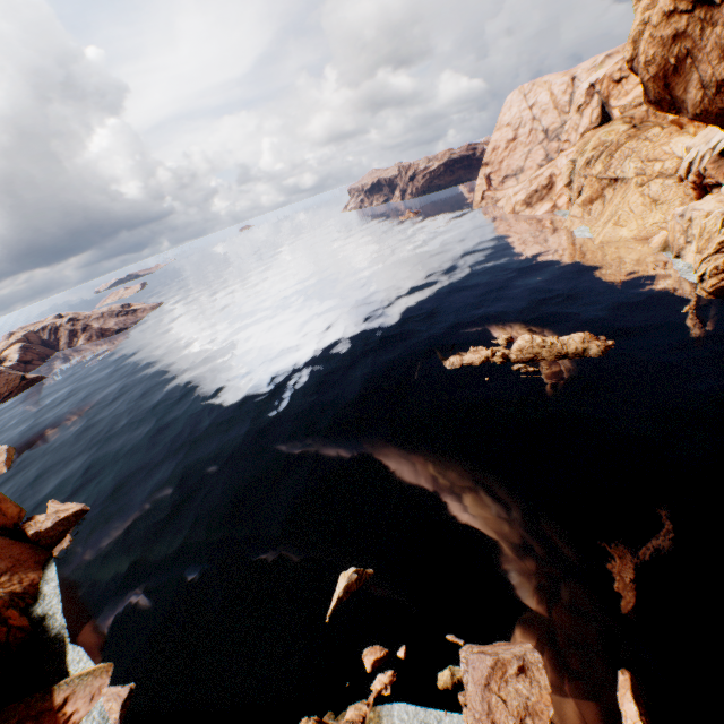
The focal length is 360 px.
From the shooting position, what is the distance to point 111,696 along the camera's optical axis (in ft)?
79.3

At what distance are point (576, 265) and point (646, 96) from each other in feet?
149

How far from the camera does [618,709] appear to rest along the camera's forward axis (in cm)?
1688

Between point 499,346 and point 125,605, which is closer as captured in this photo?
point 125,605

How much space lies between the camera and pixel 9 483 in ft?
181

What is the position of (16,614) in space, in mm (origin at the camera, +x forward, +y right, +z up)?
(29750, -28402, -20779)

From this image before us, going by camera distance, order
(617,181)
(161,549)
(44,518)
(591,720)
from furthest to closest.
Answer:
1. (617,181)
2. (44,518)
3. (161,549)
4. (591,720)

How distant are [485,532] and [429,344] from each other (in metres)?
29.1

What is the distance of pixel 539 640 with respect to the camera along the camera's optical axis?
65.2 ft

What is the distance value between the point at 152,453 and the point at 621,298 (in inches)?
2565

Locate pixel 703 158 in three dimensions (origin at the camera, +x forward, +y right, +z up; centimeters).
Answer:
(4947, 4661, 2775)

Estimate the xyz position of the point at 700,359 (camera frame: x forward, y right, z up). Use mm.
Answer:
(33344, 31208, 260)

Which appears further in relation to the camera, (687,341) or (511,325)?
(511,325)

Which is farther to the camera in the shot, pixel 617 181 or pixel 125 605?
pixel 617 181

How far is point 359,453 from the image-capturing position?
36906 mm

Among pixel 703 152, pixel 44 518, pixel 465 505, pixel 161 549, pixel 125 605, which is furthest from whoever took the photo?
pixel 703 152

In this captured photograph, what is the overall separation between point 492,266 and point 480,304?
1624 cm

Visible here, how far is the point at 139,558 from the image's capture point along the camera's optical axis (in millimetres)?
34094

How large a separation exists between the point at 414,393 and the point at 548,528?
2053cm

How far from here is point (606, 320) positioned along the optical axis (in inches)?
1684

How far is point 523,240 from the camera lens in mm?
75750

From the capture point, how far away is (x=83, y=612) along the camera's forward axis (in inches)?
1216

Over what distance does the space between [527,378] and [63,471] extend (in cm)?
6471
